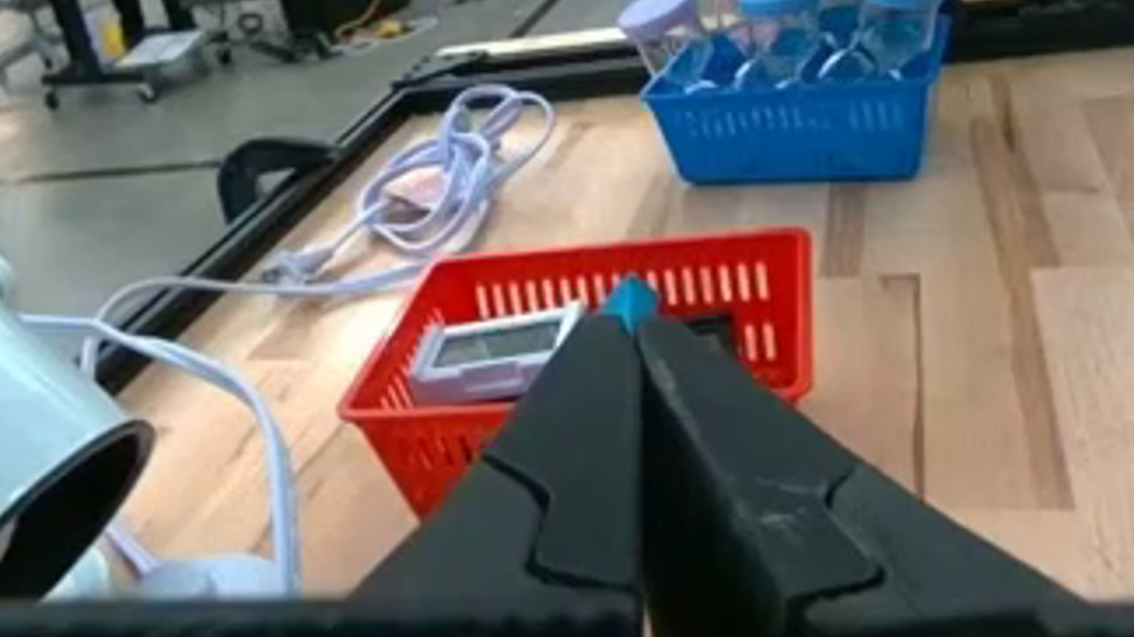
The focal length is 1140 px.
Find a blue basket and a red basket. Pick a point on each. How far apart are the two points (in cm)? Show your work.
Blue basket: at (820, 131), depth ~ 58.6 cm
Red basket: at (733, 274), depth ~ 43.4 cm
Gap across the image ~ 9.3 cm
Depth gap = 58.6 - 43.4 = 15.2 cm
Distance = sqrt(gap across the image**2 + depth gap**2) = sqrt(9.3**2 + 15.2**2) = 17.8 cm
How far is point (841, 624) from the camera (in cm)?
5.7
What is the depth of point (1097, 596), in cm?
31.1
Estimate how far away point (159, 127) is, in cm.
396.4
